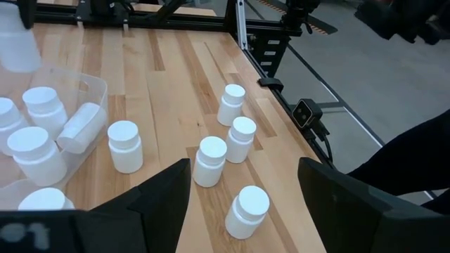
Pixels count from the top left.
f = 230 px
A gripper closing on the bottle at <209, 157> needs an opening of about four centimetres.
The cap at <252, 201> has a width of four centimetres.
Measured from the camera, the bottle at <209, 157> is twenty-eight centimetres away.
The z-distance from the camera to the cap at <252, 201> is twenty-five centimetres.
